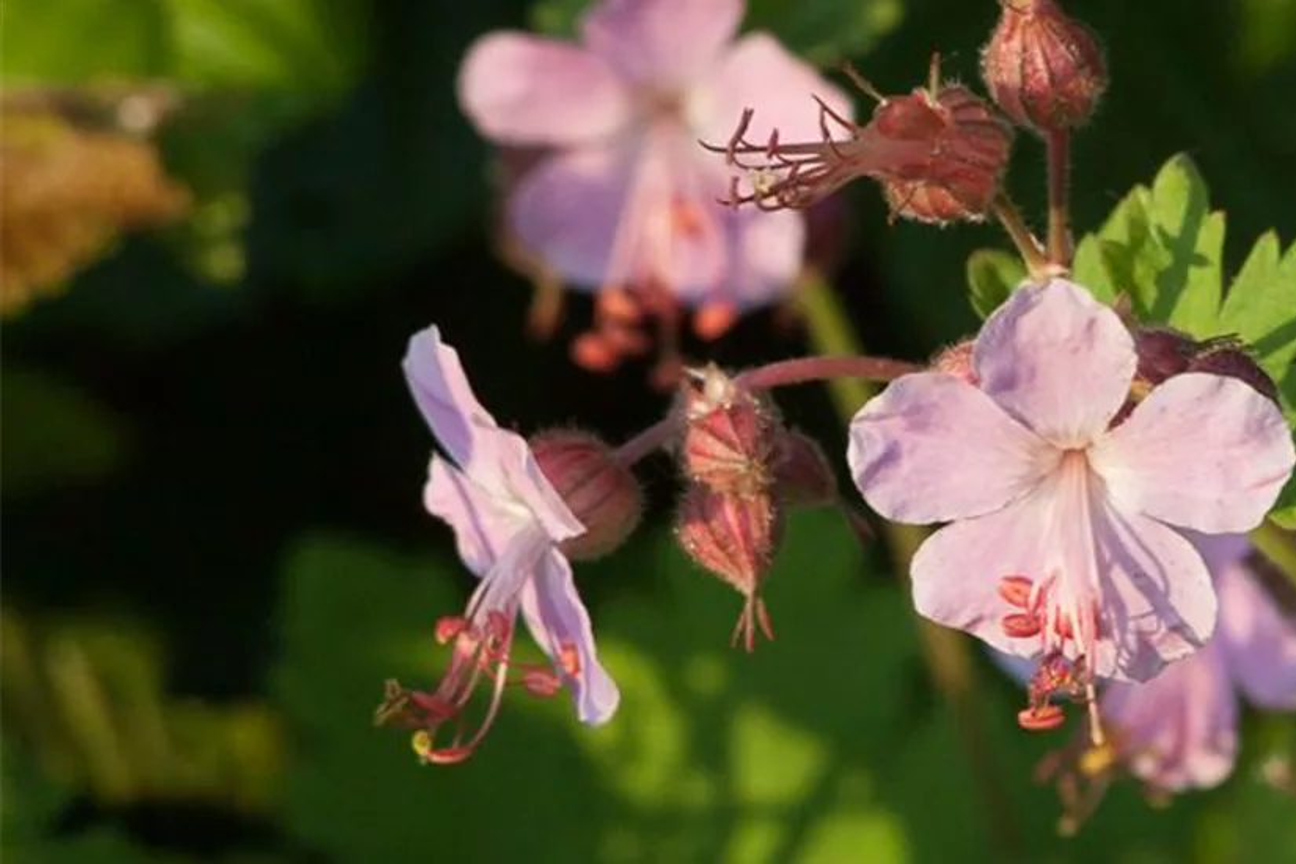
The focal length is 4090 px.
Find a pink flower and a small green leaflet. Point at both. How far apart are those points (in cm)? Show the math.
Pink flower: at (1067, 490), depth ~ 24.0 cm
Small green leaflet: at (1252, 310), depth ~ 24.2 cm
Difference across the image ~ 1.5 cm
Depth difference = 24.2 - 24.0 = 0.2 cm
Total distance = sqrt(difference across the image**2 + depth difference**2) = sqrt(1.5**2 + 0.2**2) = 1.5 cm
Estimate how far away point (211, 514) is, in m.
0.423
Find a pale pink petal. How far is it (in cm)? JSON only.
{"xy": [941, 451], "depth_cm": 23.2}
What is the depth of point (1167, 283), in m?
0.244
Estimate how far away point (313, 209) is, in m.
0.395
